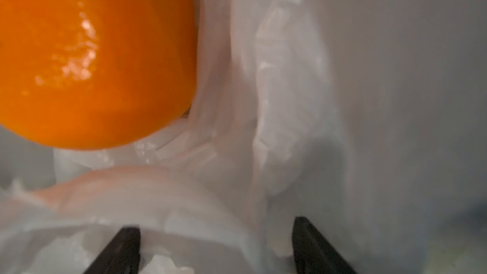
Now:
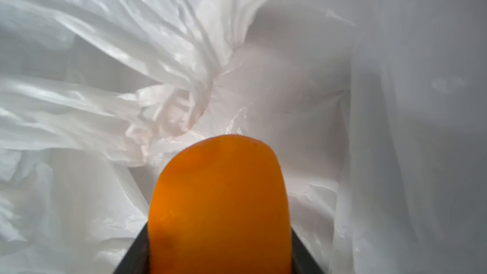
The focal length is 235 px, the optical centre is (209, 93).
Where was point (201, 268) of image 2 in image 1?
moved
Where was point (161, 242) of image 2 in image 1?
moved
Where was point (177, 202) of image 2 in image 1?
moved
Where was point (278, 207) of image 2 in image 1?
moved
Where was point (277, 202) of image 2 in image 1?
moved
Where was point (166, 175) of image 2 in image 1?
moved
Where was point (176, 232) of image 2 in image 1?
moved
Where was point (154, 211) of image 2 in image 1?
moved
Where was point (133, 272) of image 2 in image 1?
on the gripper
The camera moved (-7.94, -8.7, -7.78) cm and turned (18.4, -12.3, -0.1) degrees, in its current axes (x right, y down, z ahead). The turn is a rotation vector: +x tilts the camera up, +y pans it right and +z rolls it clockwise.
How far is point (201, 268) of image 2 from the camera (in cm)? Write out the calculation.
Match in image 1: it moved, so can't triangulate
Depth ~ 7.6 cm
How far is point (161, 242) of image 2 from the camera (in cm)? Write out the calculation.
Match in image 1: it moved, so can't triangulate
Depth ~ 8.1 cm
